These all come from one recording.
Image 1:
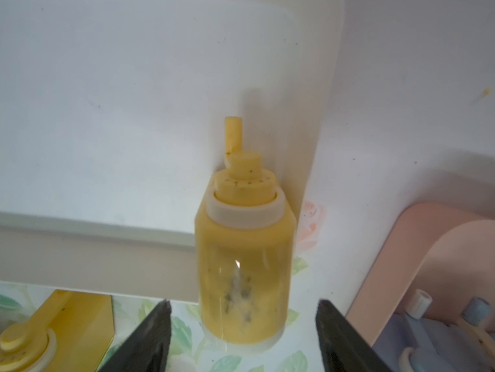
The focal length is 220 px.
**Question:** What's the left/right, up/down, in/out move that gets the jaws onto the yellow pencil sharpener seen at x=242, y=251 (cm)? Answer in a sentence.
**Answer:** Travel 0.1 cm to the left, 2.8 cm up and 0.2 cm forward.

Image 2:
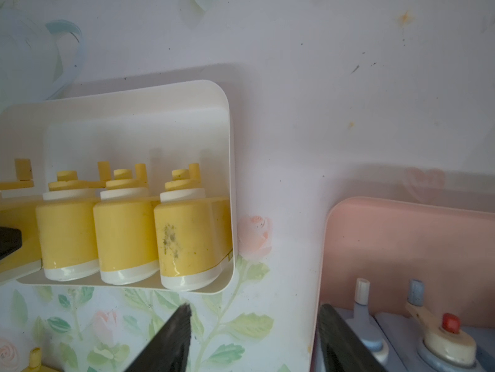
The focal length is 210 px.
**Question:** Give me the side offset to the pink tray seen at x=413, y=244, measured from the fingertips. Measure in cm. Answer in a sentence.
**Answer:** It's 15.3 cm to the right.

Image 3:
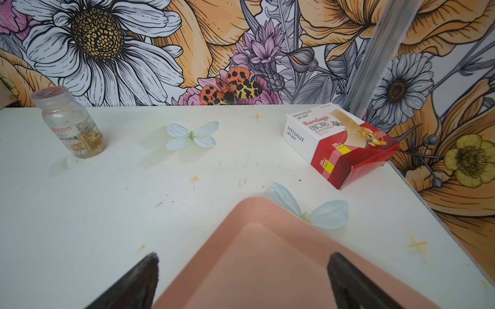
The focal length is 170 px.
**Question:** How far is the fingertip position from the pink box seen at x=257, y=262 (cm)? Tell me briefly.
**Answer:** Something like 9.6 cm.

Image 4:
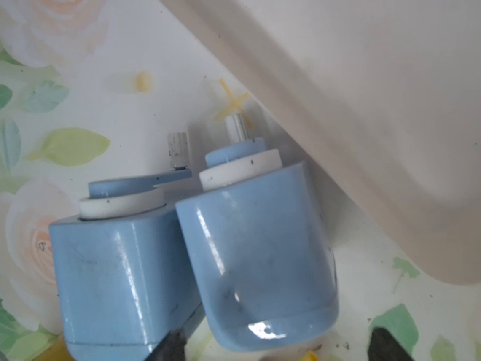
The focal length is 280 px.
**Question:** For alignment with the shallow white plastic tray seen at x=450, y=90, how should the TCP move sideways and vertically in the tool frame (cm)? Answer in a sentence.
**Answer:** Shift 9.4 cm to the right and 5.8 cm up.

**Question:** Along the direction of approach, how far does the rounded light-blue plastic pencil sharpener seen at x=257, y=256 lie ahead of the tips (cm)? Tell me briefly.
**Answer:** Looks like 2.1 cm.

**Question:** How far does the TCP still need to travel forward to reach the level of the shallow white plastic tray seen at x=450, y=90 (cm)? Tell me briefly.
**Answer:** 9.7 cm from the fingertips.

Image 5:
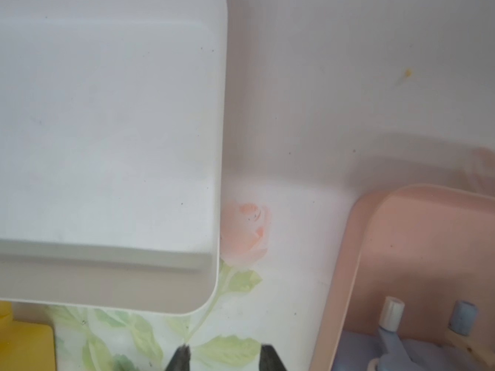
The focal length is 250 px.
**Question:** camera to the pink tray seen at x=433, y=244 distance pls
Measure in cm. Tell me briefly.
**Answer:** Roughly 17.7 cm.

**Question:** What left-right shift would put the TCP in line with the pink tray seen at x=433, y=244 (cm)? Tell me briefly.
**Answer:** About 14.7 cm to the right, I think.

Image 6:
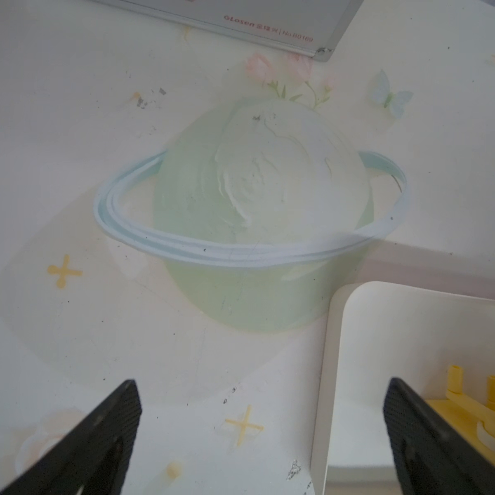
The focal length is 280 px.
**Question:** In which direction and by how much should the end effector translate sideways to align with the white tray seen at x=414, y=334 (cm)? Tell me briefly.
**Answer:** Something like 14.1 cm to the right.

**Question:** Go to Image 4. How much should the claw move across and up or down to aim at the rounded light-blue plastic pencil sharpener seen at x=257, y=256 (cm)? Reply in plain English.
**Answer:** 0.8 cm to the left and 1.4 cm up to line up with the rounded light-blue plastic pencil sharpener seen at x=257, y=256.

